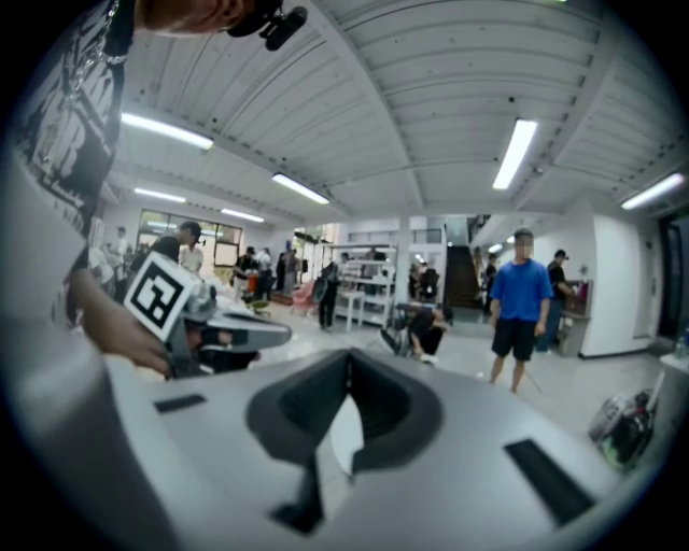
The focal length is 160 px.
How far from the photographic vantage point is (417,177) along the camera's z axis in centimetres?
241.8

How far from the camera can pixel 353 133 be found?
1637 mm

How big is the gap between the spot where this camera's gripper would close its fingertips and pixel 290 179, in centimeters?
269.4

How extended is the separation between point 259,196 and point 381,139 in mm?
3180

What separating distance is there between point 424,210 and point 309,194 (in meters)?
2.477

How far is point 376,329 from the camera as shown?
319.2 cm

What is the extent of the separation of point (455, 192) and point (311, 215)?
3.987 m

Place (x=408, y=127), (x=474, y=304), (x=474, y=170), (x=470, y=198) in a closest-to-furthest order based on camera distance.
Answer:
1. (x=408, y=127)
2. (x=474, y=170)
3. (x=470, y=198)
4. (x=474, y=304)

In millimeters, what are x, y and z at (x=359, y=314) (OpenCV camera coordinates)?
(179, 964, 3450)

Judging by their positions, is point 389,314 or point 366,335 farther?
point 389,314

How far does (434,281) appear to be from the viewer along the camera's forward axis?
4129 mm

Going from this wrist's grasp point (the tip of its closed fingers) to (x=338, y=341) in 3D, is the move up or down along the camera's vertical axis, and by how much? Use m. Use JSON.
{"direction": "down", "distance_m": 1.135}

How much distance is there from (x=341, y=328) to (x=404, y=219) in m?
2.801

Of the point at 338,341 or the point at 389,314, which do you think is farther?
the point at 389,314

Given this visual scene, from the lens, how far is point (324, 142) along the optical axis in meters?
1.812

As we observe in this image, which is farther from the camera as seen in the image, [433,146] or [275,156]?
[275,156]

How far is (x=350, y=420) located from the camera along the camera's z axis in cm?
106.9

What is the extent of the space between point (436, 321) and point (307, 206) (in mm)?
3979

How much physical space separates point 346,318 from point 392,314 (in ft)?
3.697

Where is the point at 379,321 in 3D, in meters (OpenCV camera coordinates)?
(0.606, 1.070, 3.299)

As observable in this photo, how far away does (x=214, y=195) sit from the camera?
9.473ft

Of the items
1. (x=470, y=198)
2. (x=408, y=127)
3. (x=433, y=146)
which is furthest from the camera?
(x=470, y=198)

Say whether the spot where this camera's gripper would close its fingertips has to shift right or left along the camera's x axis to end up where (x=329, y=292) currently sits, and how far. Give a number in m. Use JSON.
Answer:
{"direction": "left", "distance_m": 0.372}

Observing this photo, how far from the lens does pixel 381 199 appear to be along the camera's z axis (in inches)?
136.52

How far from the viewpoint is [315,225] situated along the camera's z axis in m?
4.808

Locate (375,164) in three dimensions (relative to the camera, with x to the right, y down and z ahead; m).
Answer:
(0.376, -1.658, 2.224)

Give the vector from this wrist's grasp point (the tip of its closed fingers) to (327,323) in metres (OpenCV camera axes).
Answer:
(-0.429, 0.943, 2.840)
